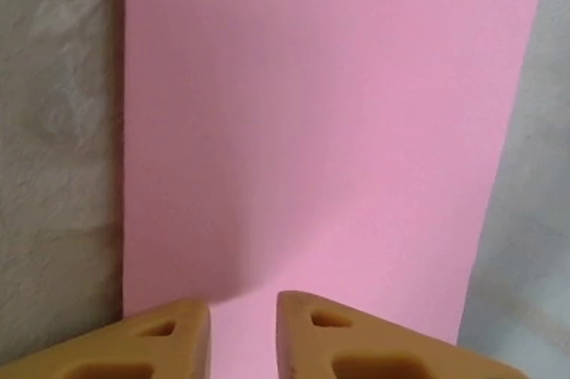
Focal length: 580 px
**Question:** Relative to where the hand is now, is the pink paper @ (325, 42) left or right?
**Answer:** Right, I think.

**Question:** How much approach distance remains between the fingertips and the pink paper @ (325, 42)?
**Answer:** Around 1.5cm forward.

